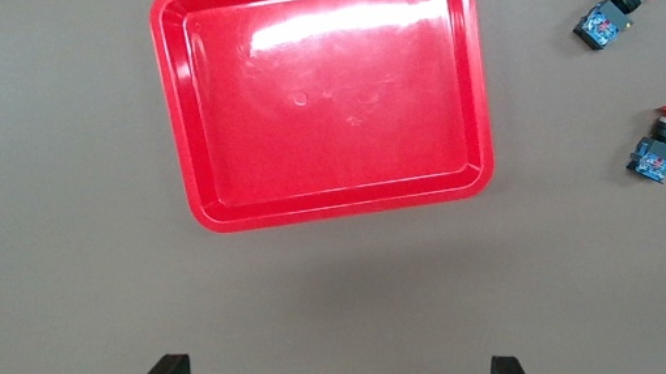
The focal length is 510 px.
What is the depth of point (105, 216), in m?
0.584
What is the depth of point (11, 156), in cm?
57.4
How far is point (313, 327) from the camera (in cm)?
60.3
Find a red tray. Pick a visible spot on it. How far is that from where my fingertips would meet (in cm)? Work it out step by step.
Where the fingertips would meet: pixel (342, 367), depth ≈ 16.4 cm
Red tray: pixel (325, 84), depth ≈ 55.4 cm
Forward = object depth - fingertip depth = 55.4 - 16.4 = 39.0 cm
Right of the fingertips ≈ -4.3 cm
Down from the fingertips ≈ -16.2 cm
Total distance = √(forward² + right² + down²) = √(39.0² + (-4.3)² + (-16.2)²) = 42.4 cm
